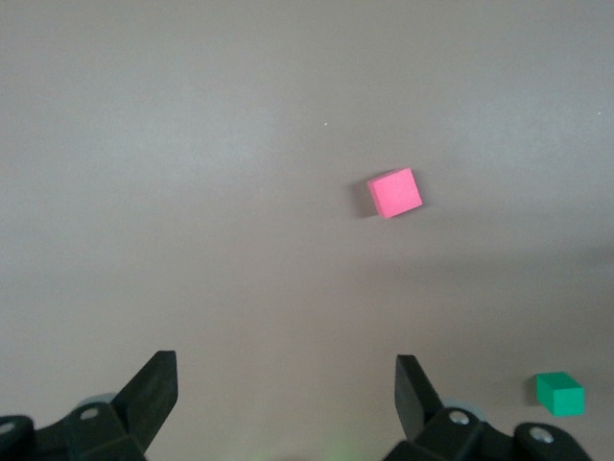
### Point (439, 291) and the red cube near (395, 192): which one is nearer to the camera?
the red cube near (395, 192)

### Next, the distance between the green cube near (559, 394) and the red cube near (395, 192). Use inches.
17.3 in

### How far off is point (41, 327) from point (439, 291), in inches?
28.0 in

### does the green cube near (559, 394) sit further than 32 in away from the lens
Answer yes or no.
no

### How much distance separates the camera from point (332, 141), in inches?
23.6 in

